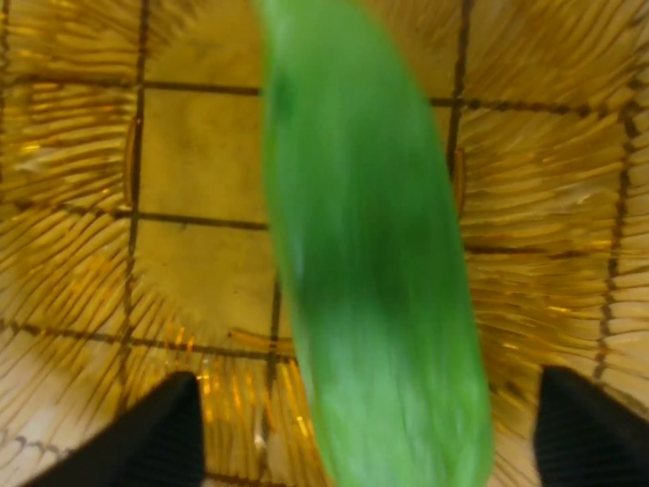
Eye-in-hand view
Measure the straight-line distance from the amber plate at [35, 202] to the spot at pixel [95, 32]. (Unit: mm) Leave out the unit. 55
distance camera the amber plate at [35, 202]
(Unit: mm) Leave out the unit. 195
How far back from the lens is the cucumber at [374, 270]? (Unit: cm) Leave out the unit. 16.6
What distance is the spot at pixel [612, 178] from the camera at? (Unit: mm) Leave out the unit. 165
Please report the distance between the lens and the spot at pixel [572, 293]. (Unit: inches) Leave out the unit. 6.6
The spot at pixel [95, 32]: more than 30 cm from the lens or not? no
